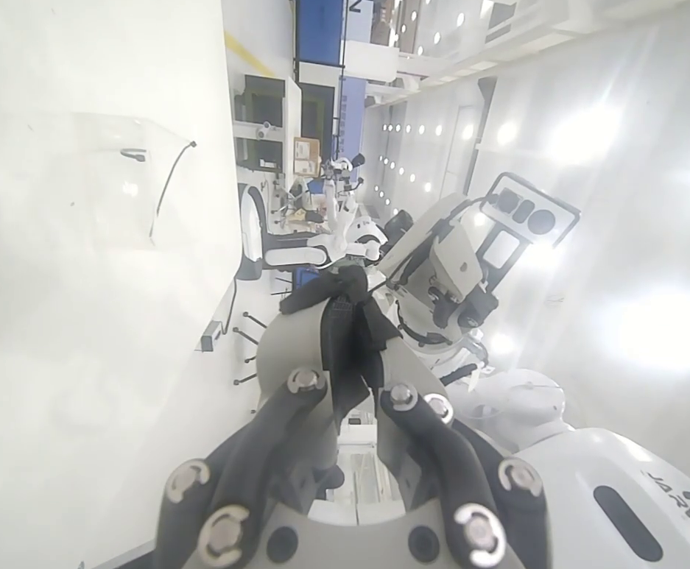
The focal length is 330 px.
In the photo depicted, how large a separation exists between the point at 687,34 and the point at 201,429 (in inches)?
221.11

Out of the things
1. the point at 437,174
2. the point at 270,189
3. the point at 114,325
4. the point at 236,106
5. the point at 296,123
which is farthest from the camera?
the point at 437,174

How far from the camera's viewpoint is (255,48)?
3.399m

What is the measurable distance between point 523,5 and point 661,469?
6.056m

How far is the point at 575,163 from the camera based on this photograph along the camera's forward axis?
4163 mm

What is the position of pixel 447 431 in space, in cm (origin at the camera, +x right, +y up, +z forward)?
(2.5, -3.6, 7.5)

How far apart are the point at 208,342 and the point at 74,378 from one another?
2.259m

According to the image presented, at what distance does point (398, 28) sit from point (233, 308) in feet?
17.643

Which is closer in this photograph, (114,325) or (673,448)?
(114,325)

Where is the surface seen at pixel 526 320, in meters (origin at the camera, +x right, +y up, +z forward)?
(2.665, -0.549, 4.613)

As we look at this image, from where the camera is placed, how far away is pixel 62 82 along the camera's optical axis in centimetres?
23.4

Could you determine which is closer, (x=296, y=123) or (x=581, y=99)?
(x=296, y=123)

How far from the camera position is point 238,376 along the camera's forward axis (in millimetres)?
3244

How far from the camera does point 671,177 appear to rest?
10.528 feet

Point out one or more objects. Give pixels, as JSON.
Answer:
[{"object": "dark zip tie", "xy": [166, 185]}]

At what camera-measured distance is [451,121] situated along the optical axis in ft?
20.398

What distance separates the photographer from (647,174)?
3410mm

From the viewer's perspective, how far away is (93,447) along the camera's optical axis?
256 mm
